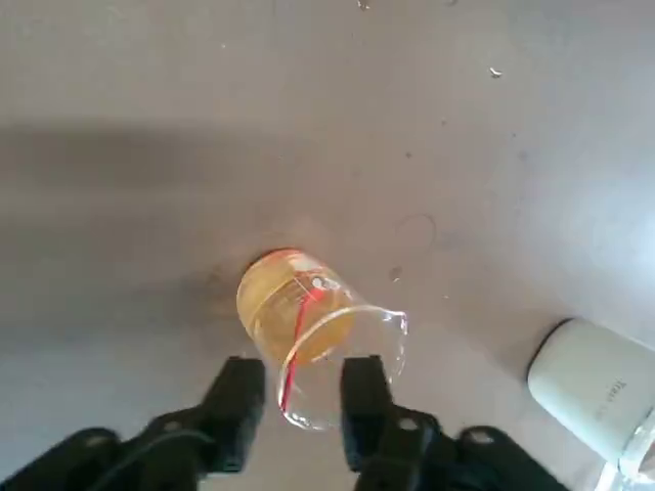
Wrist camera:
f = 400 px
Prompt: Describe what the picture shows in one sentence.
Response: A two-fingered black gripper reaches towards a clear glass holding orange-yellow liquid on a greyish surface, with a white cylindrical object to the right.

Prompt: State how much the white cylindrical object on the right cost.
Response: Can't tell from the photo.

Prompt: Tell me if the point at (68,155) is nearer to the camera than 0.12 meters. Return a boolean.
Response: False

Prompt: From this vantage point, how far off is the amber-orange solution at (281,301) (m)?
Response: Its depth is about 0.223 meters.

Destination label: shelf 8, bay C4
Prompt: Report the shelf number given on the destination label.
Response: Shelf 8

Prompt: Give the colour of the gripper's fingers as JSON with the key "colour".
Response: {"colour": "black"}

